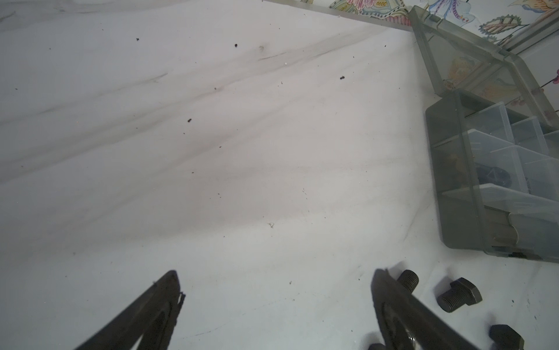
the black screw at [463, 293] max extent: 4.4 centimetres
the black screw at [463, 293] distance from viewpoint: 21.3 centimetres
